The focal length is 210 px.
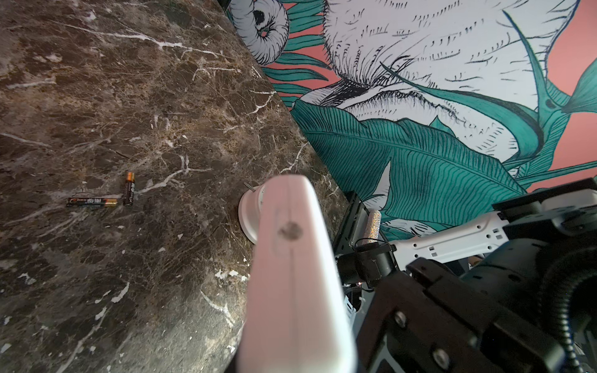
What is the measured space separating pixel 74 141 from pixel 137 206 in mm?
103

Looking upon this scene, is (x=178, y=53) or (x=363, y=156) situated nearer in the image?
(x=178, y=53)

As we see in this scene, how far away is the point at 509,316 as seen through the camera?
98mm

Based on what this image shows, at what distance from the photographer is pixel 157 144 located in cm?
33.2

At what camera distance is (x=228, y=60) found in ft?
1.77

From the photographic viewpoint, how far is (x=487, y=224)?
366 mm

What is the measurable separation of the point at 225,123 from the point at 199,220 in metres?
0.21

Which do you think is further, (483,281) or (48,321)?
(48,321)

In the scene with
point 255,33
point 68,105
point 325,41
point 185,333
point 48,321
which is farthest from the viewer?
point 255,33

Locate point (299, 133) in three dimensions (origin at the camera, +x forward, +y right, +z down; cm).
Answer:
(64.5, 2.1, -13.4)

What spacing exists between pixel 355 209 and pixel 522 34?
52.8cm

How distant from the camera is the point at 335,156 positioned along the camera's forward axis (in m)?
0.73

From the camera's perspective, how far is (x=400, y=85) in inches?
22.01

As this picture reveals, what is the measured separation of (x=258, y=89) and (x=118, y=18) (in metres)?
0.30

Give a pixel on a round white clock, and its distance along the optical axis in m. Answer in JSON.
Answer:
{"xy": [247, 216], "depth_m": 0.372}

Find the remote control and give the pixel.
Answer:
[291,291]

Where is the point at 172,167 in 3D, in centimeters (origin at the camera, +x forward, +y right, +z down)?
(33.5, -19.2, -1.8)

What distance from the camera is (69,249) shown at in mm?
225

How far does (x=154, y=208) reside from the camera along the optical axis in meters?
0.30
